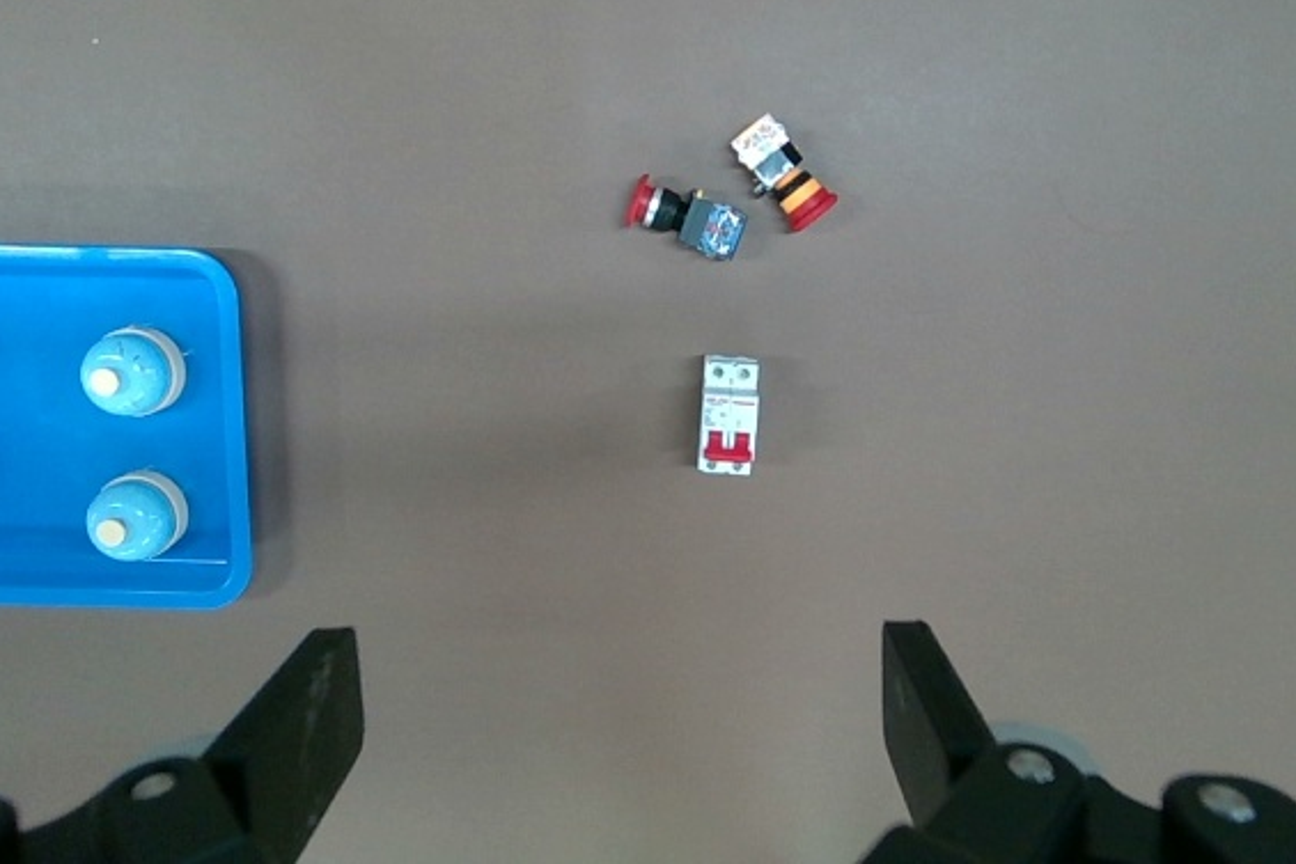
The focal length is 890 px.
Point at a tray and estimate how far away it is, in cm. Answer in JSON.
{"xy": [28, 450], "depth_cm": 65.7}
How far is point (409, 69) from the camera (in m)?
0.614
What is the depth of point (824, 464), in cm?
64.5
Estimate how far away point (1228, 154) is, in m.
0.607
